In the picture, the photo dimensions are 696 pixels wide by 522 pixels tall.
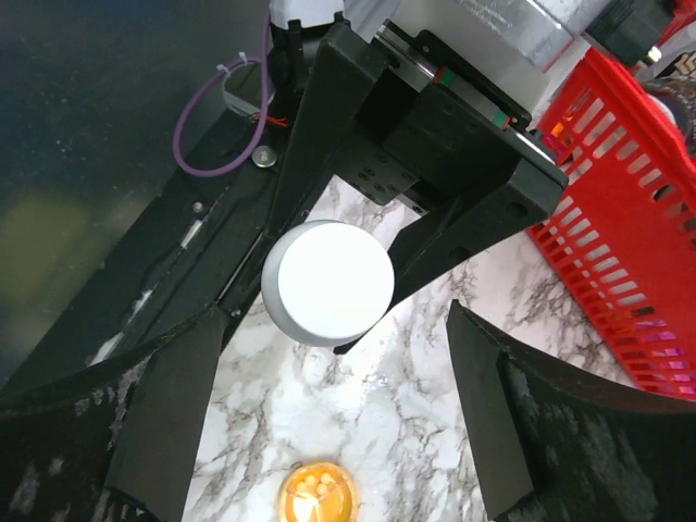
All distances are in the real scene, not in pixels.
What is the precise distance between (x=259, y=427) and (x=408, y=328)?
192 mm

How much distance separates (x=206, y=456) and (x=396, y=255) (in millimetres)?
322

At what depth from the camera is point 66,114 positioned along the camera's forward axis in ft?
1.644

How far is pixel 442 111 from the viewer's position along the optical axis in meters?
0.147

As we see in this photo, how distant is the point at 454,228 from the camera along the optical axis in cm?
16.6

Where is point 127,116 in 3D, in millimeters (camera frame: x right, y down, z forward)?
(-271, -178, 513)

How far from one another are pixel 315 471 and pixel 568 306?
0.360 meters

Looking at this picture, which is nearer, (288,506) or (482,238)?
(482,238)

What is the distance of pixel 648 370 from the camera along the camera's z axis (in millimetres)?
469

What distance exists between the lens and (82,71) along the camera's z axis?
1.717ft

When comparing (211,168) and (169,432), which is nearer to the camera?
(169,432)

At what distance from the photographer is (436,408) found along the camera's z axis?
464mm

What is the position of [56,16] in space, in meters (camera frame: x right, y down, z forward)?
(-0.379, -0.317, 0.543)

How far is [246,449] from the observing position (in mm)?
420

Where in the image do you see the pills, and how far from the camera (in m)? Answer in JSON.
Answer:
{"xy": [321, 489], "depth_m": 0.412}

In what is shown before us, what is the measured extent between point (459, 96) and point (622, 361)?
0.488 metres

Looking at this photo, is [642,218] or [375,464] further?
[375,464]

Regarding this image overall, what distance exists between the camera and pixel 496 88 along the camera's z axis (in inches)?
5.62
